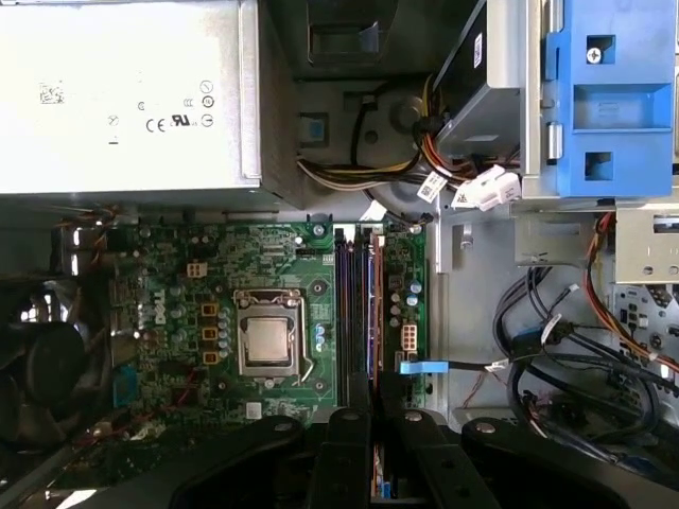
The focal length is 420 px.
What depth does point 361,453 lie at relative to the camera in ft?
0.301

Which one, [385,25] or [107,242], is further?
[107,242]

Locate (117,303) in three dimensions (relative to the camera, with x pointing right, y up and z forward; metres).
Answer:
(-0.172, -0.034, 0.321)

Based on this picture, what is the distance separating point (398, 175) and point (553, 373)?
19.4 cm

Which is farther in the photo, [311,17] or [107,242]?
[107,242]

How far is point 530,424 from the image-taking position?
27.1 centimetres

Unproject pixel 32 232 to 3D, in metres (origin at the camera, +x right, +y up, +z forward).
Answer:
(-0.175, 0.015, 0.235)

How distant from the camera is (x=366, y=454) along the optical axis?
91 mm

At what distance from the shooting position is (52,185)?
0.570ft

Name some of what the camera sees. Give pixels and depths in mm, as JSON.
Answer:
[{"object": "grey power-supply box", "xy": [128, 95], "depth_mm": 171}, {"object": "blue drive bracket", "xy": [610, 95], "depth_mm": 161}]

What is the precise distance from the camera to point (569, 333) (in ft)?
1.043

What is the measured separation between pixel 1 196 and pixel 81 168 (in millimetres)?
41

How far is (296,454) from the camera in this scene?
105 mm

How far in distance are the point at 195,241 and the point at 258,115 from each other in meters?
0.160

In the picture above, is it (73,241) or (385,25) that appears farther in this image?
(73,241)

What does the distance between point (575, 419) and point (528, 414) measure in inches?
1.87

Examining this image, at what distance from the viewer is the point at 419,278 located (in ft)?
1.037

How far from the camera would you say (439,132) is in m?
0.258
